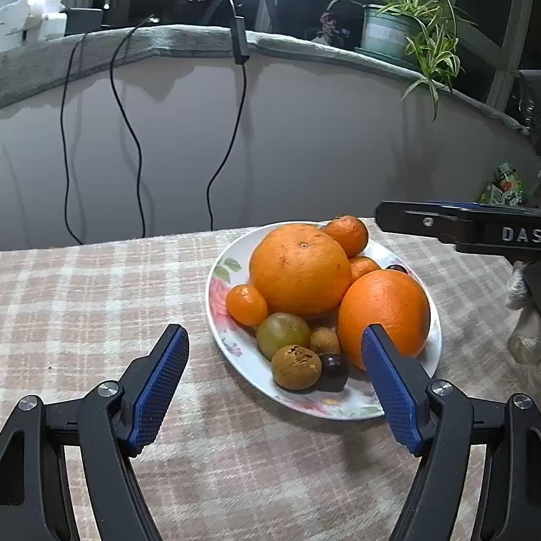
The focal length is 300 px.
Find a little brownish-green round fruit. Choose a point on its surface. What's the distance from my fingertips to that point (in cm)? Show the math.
Where the fingertips would meet: pixel (275, 328), depth ≈ 13.1 cm
Little brownish-green round fruit: pixel (279, 330), depth ≈ 17.5 cm
Ahead = object depth − fingertip depth = 17.5 − 13.1 = 4.4 cm
Right of the fingertips ≈ 0.3 cm
Down from the fingertips ≈ 1.3 cm
Straight-line distance = √(ahead² + right² + down²) = √(4.4² + 0.3² + 1.3²) = 4.6 cm
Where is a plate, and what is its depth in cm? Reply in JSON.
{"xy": [358, 402], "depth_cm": 15.6}
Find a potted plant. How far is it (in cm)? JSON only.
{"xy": [407, 10], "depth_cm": 37.1}
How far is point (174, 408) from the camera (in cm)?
16.0
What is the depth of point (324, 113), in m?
0.436
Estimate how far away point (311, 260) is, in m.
0.192
